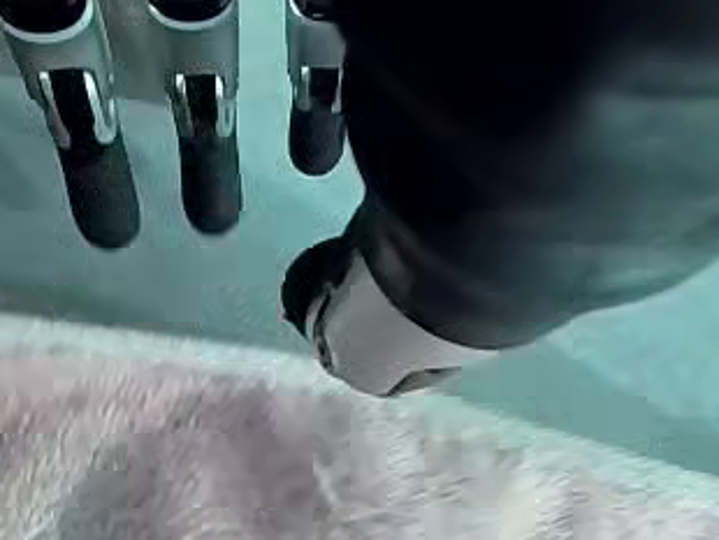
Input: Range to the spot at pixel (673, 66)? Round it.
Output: About 5 cm
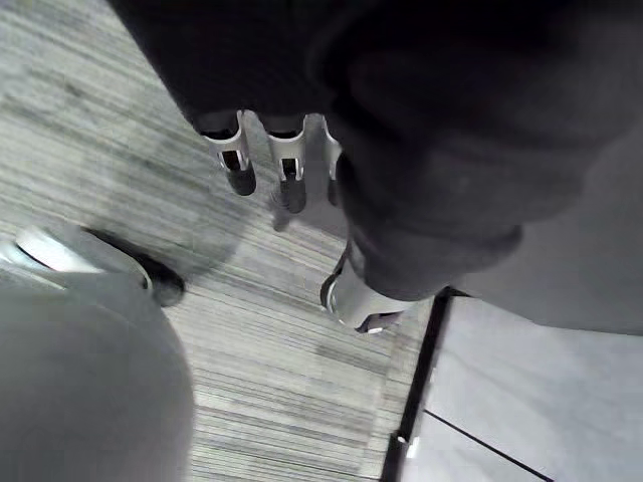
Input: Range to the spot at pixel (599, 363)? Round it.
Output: About 47 cm
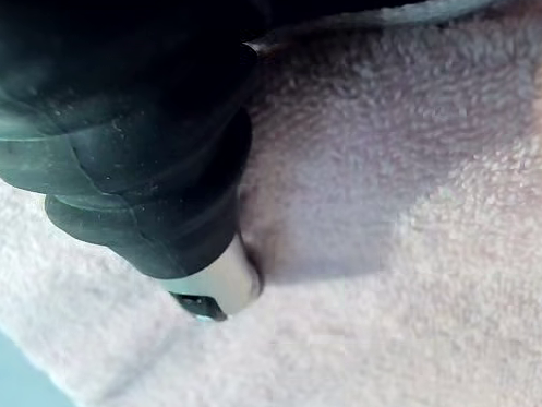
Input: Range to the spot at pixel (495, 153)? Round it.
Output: About 9 cm
